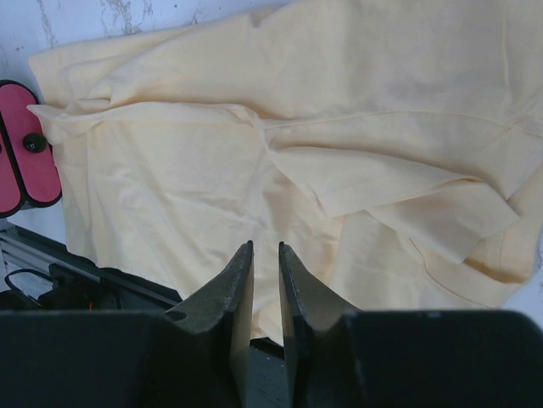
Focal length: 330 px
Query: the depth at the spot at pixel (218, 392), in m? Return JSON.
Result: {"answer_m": 0.064}
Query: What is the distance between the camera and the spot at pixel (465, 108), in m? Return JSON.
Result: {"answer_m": 0.241}
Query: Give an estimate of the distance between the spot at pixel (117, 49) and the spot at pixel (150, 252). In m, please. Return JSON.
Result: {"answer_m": 0.269}
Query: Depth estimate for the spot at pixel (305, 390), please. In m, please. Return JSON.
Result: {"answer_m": 0.065}
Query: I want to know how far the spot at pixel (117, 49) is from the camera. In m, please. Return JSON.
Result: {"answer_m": 0.404}
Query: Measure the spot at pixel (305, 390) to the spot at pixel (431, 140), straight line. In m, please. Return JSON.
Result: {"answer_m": 0.238}
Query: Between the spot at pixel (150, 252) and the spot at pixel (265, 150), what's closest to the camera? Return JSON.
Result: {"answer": "spot at pixel (265, 150)"}
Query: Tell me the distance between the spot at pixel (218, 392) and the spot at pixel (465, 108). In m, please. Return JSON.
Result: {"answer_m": 0.257}
